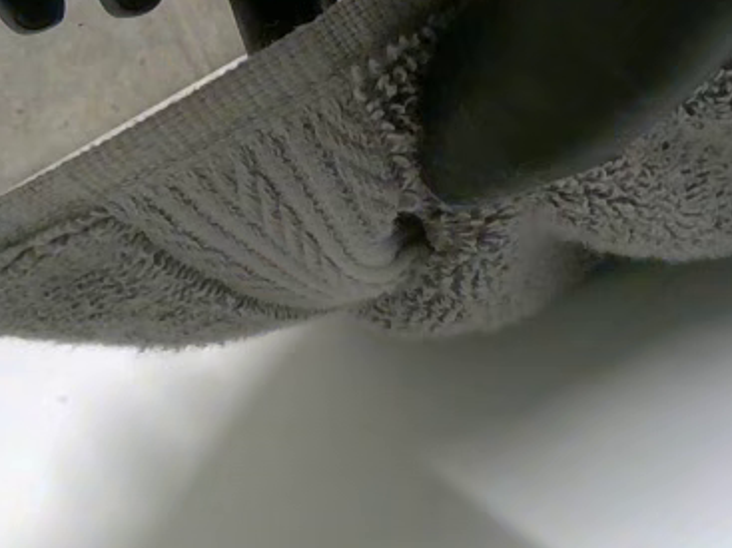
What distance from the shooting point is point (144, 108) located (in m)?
0.676

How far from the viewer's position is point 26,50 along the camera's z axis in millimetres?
613

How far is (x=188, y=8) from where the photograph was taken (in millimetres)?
672

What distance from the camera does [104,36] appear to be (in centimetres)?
64.1

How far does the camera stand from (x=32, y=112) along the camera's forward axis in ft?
2.060

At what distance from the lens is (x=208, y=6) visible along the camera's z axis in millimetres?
681

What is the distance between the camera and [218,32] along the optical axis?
2.275ft

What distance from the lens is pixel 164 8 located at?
0.660m
